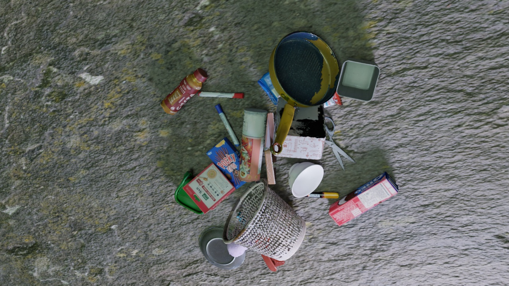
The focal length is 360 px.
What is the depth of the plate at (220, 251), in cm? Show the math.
Edge pixels: (204, 230), (237, 267)
True size parallel to the image plane ≈ 18.0 cm
Size in pixels = sqrt((237 - 204)^2 + (267 - 230)^2) = 50 px
Depth = focal length * true size / size in pixels = 360 * 18.0 / 50 = 129.6 cm
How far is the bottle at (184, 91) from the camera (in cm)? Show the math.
Edge pixels: (164, 110), (205, 71)
True size parallel to the image plane ≈ 17.6 cm
Size in pixels = sqrt((205 - 164)^2 + (110 - 71)^2) = 57 px
Depth = focal length * true size / size in pixels = 360 * 17.6 / 57 = 111.2 cm
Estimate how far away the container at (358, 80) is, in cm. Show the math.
Edge pixels: (362, 61), (354, 99)
True size parallel to the image plane ≈ 9.8 cm
Size in pixels = sqrt((362 - 354)^2 + (99 - 61)^2) = 39 px
Depth = focal length * true size / size in pixels = 360 * 9.8 / 39 = 90.5 cm
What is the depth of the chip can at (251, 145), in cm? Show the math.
Edge pixels: (256, 108), (248, 181)
True size parallel to the image plane ≈ 22.1 cm
Size in pixels = sqrt((256 - 248)^2 + (181 - 108)^2) = 73 px
Depth = focal length * true size / size in pixels = 360 * 22.1 / 73 = 109.0 cm
